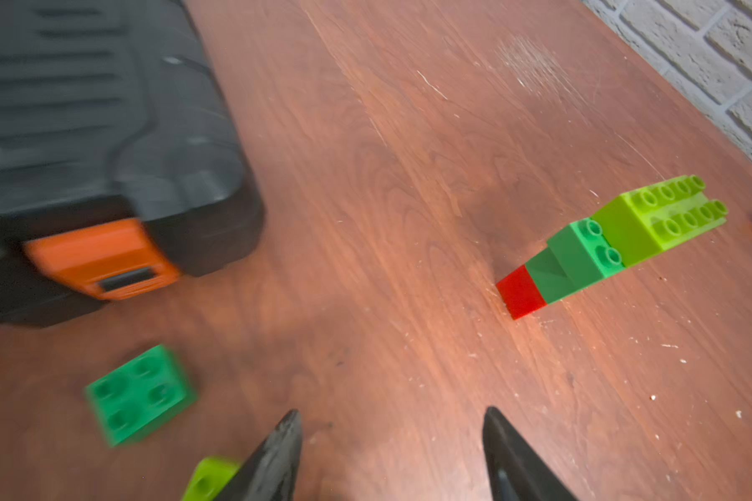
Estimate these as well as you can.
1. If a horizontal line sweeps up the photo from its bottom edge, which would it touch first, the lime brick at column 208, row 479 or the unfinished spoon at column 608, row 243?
the lime brick
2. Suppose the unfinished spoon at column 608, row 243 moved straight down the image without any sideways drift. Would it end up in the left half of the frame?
no
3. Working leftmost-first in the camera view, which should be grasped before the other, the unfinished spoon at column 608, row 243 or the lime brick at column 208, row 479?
the lime brick
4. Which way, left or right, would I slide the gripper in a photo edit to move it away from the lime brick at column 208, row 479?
right
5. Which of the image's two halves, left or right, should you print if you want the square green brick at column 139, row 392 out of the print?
right
